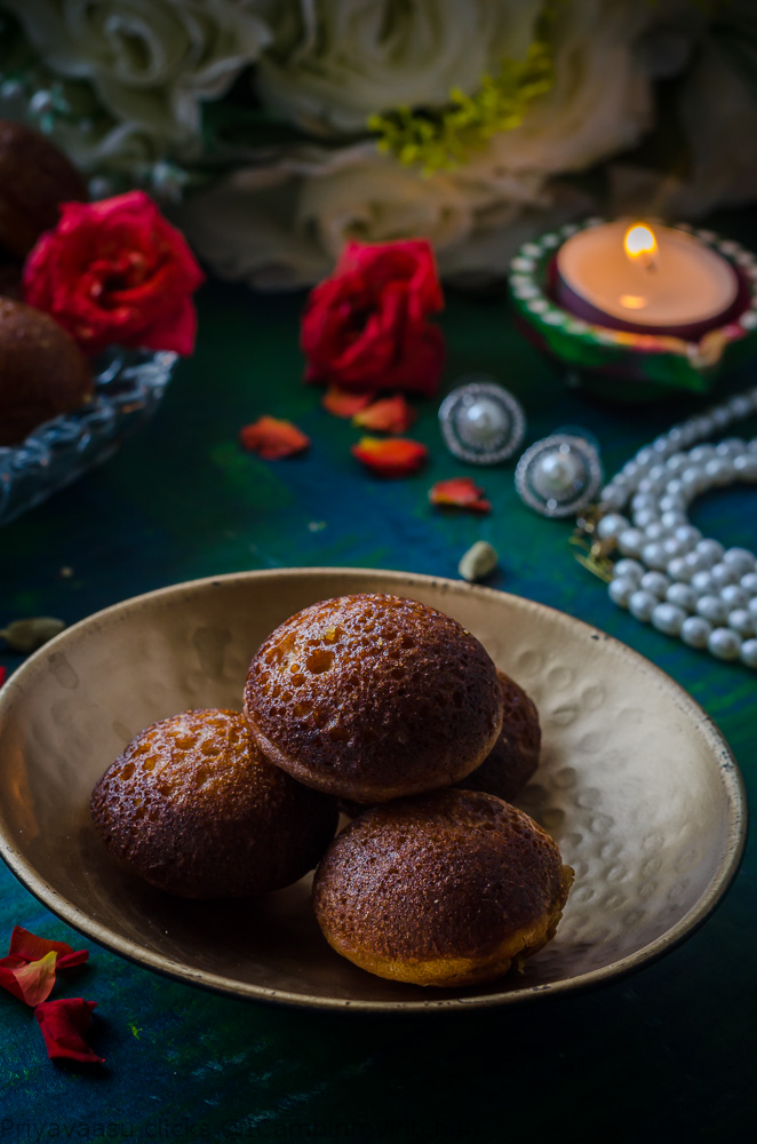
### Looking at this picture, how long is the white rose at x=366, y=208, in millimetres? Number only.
108

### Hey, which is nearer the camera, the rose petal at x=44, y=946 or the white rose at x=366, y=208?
rose petal

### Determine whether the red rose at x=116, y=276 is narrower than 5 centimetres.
yep

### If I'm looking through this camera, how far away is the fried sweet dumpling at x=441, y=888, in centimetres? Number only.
24.2

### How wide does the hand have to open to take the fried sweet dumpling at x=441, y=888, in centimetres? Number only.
3.8

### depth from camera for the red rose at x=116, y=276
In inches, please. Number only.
14.4

